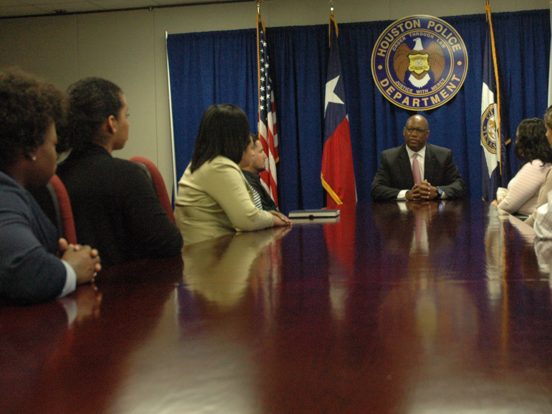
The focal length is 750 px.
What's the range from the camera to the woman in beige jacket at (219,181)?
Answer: 328.1 centimetres.
